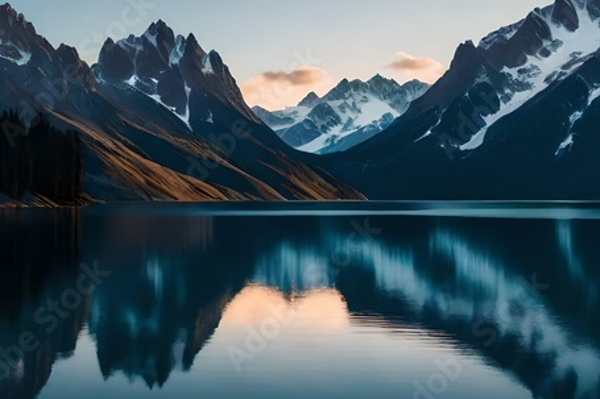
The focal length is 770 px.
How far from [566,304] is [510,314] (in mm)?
5330

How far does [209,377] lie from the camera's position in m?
27.0

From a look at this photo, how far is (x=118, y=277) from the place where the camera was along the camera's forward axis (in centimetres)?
5581

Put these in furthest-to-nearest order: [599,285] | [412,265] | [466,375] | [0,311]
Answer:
[412,265], [599,285], [0,311], [466,375]

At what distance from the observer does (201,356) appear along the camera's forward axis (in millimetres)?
30452

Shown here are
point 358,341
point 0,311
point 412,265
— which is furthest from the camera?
point 412,265

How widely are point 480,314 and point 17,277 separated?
30213 millimetres

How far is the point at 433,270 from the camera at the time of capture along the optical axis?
62.6m

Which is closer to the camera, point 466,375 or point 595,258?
point 466,375

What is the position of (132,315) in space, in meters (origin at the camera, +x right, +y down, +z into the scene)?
(-8.12, 5.60, 39.46)

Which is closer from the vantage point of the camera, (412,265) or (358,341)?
(358,341)

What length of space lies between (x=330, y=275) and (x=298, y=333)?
23.3 m

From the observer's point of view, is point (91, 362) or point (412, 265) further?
point (412, 265)

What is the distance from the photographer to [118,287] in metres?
50.3

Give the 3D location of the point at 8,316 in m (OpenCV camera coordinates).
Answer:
(-13.36, 5.30, 37.62)

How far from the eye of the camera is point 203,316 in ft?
130

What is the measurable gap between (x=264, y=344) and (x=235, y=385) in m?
6.99

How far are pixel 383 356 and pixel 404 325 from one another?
691 centimetres

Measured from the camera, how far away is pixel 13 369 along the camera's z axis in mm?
27473

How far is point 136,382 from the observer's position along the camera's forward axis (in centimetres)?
2610

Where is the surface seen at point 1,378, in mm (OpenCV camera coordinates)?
(-9401, 5616, 26123)

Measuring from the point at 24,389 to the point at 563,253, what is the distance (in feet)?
211

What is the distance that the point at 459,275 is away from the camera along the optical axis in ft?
193
